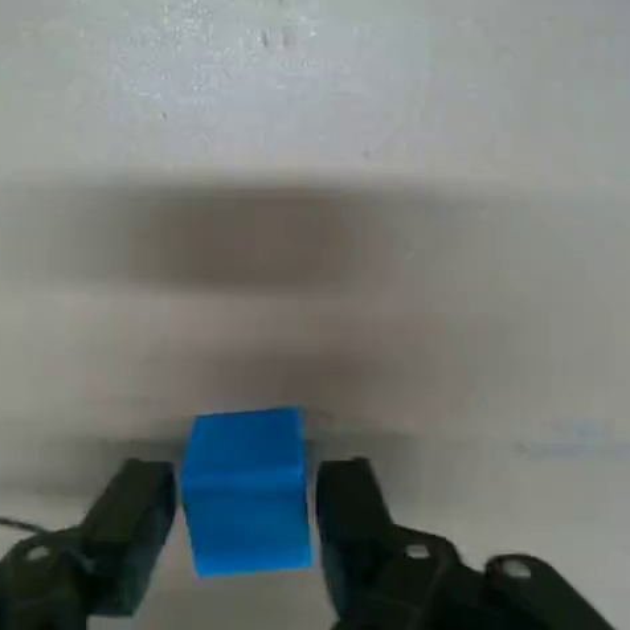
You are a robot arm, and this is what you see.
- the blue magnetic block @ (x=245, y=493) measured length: 4.6 cm
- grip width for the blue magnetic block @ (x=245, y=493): 3.3 cm
